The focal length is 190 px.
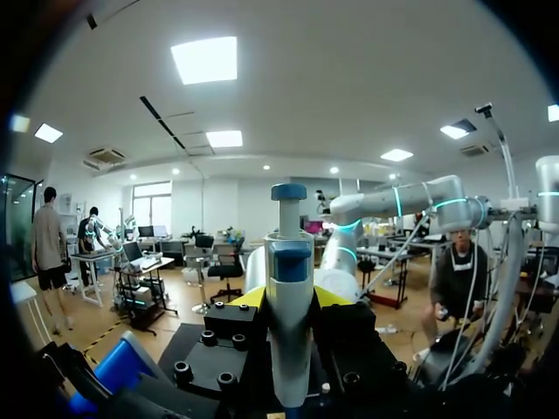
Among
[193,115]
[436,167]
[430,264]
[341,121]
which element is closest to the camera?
[193,115]

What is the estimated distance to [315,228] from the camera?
5572 mm

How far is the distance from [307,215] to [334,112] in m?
3.680

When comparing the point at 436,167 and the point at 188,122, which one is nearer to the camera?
the point at 188,122

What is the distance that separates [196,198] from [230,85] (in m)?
3.954

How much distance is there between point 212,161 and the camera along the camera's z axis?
3.795 m

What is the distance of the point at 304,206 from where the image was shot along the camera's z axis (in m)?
5.634

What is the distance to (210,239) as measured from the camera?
92.80 inches

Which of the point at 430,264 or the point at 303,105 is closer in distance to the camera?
the point at 303,105

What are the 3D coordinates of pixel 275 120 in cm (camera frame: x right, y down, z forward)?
(-18.8, -146.1, 250.7)

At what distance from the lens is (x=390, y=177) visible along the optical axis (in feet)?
18.384

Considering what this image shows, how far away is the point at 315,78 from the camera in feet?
5.083

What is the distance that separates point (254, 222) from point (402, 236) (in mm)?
3906

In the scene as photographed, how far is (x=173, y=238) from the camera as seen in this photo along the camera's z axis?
452.4 centimetres

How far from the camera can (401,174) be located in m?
4.842

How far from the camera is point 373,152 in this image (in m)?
3.725

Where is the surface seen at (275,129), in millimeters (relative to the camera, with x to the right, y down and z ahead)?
(-205, -1447, 2781)

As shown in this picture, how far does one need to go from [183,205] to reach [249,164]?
2359 millimetres

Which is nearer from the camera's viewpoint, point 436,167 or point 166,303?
point 166,303

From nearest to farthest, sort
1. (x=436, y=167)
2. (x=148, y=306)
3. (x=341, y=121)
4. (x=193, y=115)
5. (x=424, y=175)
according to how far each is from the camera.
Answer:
(x=148, y=306)
(x=193, y=115)
(x=341, y=121)
(x=436, y=167)
(x=424, y=175)

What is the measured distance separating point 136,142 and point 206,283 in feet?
9.790

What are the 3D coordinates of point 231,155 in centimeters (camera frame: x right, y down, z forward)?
(-119.1, -130.5, 359.4)

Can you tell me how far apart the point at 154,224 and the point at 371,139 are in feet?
20.074
